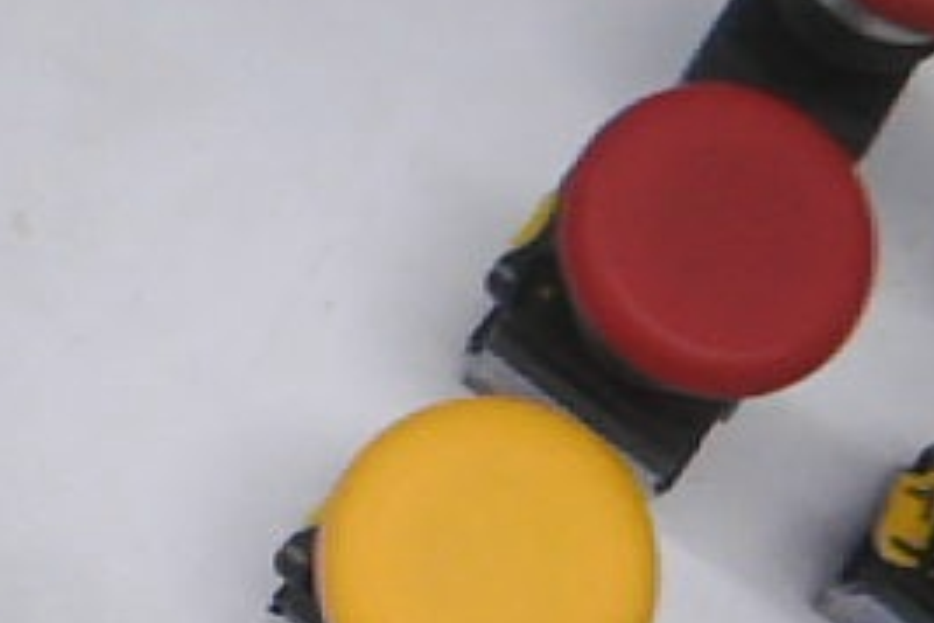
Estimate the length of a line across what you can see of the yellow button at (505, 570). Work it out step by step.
Physical size ~ 3.8 cm
Endpoints: (316, 570), (655, 570)
Size in the image = 655 - 316 = 339 px
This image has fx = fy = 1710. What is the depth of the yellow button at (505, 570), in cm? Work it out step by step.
Distance = focal length * physical size / size in the image = 1710 * 3.8 / 339 = 19.2 cm
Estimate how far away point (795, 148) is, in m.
0.20
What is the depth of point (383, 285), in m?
0.27
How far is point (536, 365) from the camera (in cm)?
24.0
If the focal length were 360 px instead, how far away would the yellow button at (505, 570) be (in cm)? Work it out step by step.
Distance = focal length * physical size / size in the image = 360 * 3.8 / 339 = 4.0 cm
